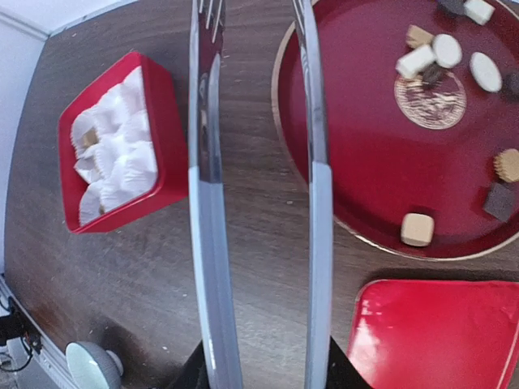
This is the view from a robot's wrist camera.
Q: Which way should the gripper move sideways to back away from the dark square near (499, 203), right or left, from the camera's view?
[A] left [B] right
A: [A]
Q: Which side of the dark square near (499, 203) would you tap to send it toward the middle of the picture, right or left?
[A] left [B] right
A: [B]
